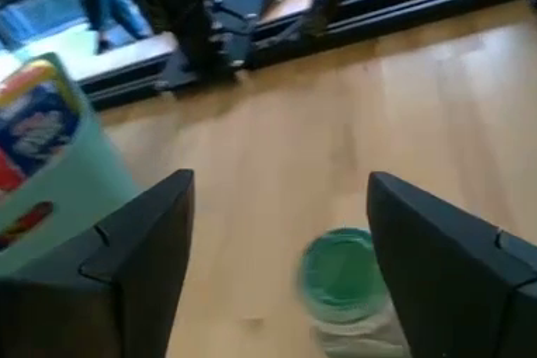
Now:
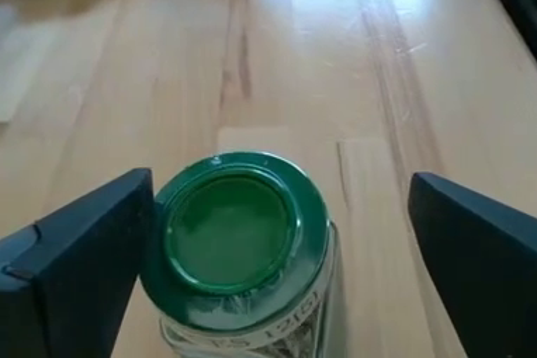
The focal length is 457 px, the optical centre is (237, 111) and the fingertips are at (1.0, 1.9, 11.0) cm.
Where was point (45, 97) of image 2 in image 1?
[207, 182]
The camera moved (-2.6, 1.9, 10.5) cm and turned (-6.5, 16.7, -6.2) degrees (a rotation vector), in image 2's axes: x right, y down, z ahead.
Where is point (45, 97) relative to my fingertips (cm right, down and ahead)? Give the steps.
Same point in image 1: (207, 182)
Lens distortion: small
With the camera's turn undone = (207, 182) rotated by (6.5, -16.7, 6.2) degrees = (63, 121)
Shift in y = 121 - 97 = 24 px
Pixels from centre = 121 - 111 = 10 px
Depth = (focal length * move down - pixels from centre * move ahead) / shift = (457 * 1.9 - 10 * 10.5) / 24 = (868.3 - 105) / 24 = 763.3 / 24 = 31.8 cm
Right of the camera = (x - centre x) * depth / focal length = (45 - 237) * 31.8 / 457 = -13.4 cm
Down from the camera = (y - centre y) * depth / focal length = (97 - 111) * 31.8 / 457 = -1.0 cm
Offset = (right, down, depth) - fingertips = (-13.4, -1.0, 31.8) - (1.0, 1.9, 11.0) = (-14.4, -2.9, 20.8) cm
Between the fingers? no
